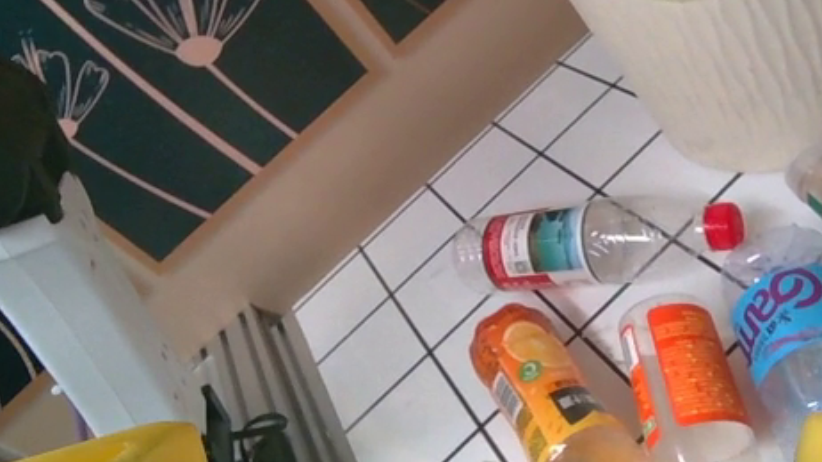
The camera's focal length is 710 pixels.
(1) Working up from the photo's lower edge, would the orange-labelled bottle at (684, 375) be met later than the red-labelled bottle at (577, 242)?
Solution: no
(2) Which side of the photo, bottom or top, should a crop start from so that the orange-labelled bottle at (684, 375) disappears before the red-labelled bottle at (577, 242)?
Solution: bottom
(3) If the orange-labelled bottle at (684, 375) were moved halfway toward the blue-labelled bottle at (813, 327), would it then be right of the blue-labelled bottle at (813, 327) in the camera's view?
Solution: no
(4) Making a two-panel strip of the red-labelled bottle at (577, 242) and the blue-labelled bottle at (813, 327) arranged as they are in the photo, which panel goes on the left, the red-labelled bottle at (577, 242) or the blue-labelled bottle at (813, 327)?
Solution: the red-labelled bottle
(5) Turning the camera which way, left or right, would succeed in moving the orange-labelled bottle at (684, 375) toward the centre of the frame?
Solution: right
